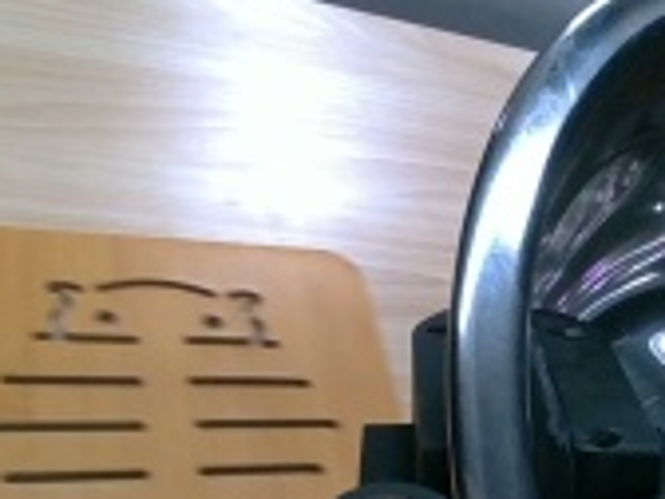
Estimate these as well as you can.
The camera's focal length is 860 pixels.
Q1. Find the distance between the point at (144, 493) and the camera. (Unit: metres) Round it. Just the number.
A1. 0.22

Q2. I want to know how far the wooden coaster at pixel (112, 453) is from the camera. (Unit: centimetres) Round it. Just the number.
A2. 23

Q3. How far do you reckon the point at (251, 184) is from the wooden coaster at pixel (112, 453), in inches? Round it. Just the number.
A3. 5

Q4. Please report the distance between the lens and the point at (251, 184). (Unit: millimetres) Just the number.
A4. 329

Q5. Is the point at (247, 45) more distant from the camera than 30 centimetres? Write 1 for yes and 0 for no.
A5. 1

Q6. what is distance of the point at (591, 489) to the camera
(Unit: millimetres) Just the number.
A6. 74

